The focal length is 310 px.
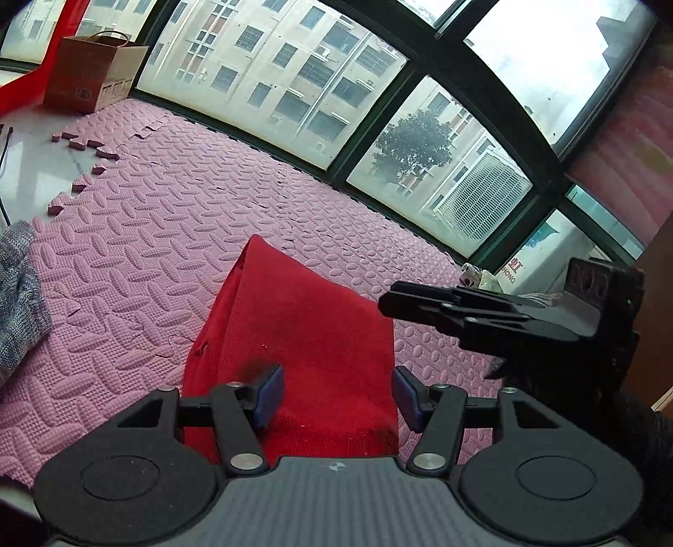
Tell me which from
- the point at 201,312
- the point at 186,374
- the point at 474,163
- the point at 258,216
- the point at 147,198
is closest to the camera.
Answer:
the point at 186,374

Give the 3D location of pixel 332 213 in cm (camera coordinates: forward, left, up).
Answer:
(60.7, 1.1, 16.4)

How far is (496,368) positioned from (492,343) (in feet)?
0.202

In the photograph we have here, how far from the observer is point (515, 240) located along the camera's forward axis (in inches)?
38.41

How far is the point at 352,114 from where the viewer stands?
26.79 inches

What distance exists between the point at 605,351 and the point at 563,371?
0.119 feet

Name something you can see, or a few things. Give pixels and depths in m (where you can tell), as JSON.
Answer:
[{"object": "grey knit garment", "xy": [18, 294]}, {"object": "cardboard box", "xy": [95, 71]}, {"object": "window", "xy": [294, 92]}, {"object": "pink foam mat", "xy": [189, 202], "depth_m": 0.355}, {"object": "red sweater", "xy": [303, 336]}]

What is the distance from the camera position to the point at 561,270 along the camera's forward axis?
43.66 inches

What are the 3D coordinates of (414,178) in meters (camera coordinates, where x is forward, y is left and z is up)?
(0.830, -0.217, 0.338)

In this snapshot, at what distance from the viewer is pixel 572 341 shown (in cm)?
15.6

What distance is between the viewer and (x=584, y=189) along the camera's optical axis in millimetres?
730

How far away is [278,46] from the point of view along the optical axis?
0.532 m

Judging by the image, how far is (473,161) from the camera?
81.2cm

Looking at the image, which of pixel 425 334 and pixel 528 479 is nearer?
pixel 528 479

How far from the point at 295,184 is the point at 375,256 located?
22.6 cm

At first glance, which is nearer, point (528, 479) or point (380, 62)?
point (528, 479)

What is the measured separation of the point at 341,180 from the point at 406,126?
0.227 m

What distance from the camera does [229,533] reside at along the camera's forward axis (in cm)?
3.9
